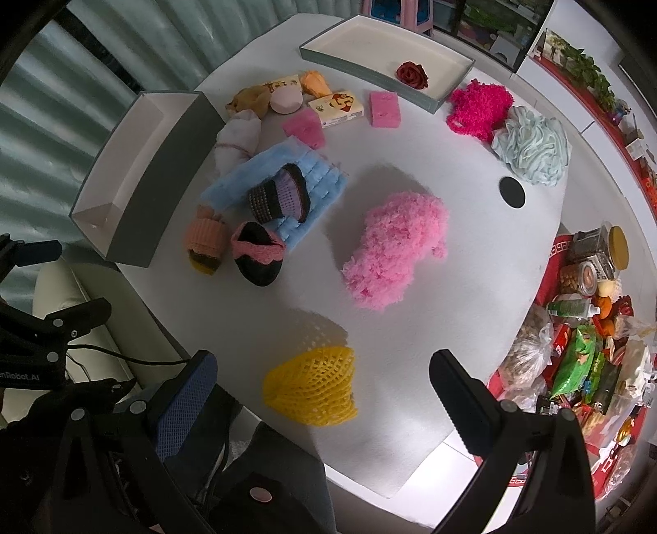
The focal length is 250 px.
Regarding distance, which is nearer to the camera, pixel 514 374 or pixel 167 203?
pixel 167 203

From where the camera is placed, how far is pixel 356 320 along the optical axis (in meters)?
0.301

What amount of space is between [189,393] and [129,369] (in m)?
0.727

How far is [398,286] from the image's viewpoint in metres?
0.253

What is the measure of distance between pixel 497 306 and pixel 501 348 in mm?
59

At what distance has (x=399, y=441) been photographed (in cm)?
28.1

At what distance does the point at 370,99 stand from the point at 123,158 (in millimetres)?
463

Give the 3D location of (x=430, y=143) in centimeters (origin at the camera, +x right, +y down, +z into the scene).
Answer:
(15.6, -20.1, 31.2)

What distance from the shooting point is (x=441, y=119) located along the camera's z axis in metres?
0.313

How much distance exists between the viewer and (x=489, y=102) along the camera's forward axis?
23.6cm

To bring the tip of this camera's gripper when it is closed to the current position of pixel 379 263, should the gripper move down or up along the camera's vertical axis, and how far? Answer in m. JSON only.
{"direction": "up", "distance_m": 0.052}

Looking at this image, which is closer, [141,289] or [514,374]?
[141,289]

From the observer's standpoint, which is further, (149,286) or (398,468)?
(149,286)

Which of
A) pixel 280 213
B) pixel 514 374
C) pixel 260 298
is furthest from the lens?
pixel 514 374

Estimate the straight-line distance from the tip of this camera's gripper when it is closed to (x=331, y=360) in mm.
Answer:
146

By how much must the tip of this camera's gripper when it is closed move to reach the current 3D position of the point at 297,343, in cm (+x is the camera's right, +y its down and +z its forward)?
(-3.3, 4.0, 17.6)

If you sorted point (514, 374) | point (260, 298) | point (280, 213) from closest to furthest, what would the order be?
point (280, 213)
point (260, 298)
point (514, 374)

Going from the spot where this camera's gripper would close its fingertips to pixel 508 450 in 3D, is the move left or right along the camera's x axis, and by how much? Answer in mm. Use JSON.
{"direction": "right", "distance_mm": 49}

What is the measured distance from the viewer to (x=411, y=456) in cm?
27.6

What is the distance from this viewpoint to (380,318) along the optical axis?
299 mm

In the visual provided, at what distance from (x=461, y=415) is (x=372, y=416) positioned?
0.819ft

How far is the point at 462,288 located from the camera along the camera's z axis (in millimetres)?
292

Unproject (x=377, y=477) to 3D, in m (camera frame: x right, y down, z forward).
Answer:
(0.077, 0.280, 0.277)

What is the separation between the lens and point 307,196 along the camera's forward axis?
26.7cm

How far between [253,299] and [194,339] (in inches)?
4.34

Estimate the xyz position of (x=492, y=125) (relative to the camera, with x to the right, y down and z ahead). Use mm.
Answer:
(248, -227, 259)

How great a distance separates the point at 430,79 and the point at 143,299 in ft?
2.013
